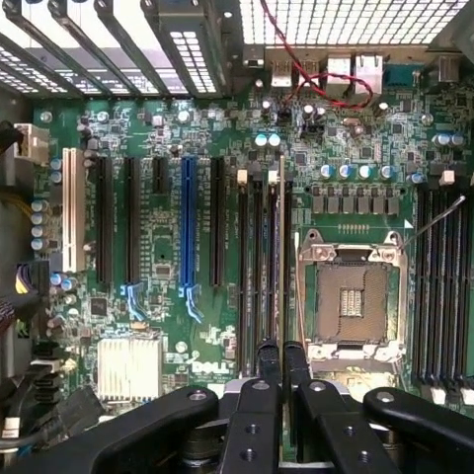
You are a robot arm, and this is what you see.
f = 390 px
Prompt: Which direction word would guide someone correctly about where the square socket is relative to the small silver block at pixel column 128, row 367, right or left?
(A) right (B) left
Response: (A) right

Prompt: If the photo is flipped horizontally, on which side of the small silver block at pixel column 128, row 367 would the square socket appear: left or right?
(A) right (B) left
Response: (B) left

